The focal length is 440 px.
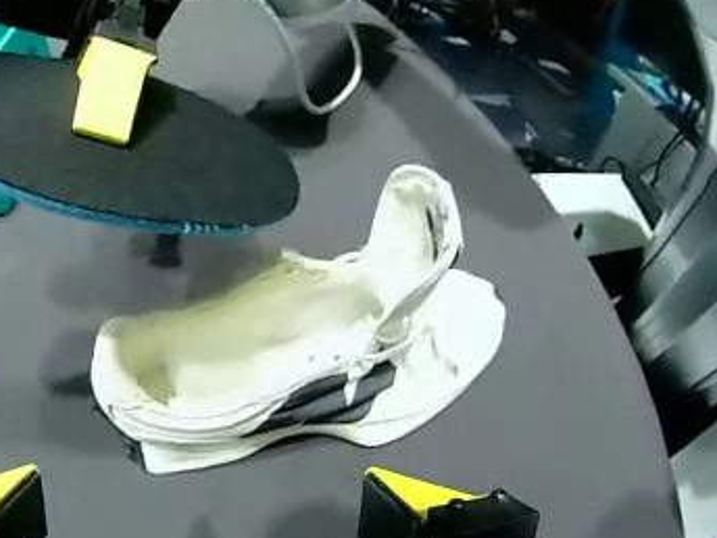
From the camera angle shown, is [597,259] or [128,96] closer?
[128,96]

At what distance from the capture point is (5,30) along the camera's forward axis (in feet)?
1.432

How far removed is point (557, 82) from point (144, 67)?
303.2 centimetres

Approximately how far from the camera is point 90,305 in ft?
1.046

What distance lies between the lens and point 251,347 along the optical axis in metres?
0.242

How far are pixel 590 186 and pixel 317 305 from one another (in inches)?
35.41

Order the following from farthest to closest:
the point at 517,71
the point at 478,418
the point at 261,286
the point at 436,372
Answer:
the point at 517,71, the point at 478,418, the point at 436,372, the point at 261,286

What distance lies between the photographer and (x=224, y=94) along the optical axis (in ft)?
1.757

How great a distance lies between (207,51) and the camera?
616mm

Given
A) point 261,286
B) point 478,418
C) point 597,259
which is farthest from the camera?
point 597,259

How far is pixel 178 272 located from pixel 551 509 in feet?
1.210

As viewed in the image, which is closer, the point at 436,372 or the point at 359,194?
the point at 436,372

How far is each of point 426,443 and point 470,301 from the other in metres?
0.106

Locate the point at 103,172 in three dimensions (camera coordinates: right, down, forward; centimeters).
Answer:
(-8.0, -3.4, 12.3)

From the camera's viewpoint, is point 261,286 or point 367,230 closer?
point 261,286

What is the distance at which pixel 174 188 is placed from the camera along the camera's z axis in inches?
5.56

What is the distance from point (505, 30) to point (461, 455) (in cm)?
351.2

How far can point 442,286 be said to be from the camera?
0.320 m

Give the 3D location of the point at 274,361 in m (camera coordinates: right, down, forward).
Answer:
(-0.046, 0.052, 0.240)

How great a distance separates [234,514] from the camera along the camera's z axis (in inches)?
9.76

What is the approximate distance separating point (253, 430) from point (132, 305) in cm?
17.2

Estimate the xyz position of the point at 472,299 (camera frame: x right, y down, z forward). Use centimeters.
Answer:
(8.4, 2.0, 31.7)

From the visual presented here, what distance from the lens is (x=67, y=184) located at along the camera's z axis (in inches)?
4.32
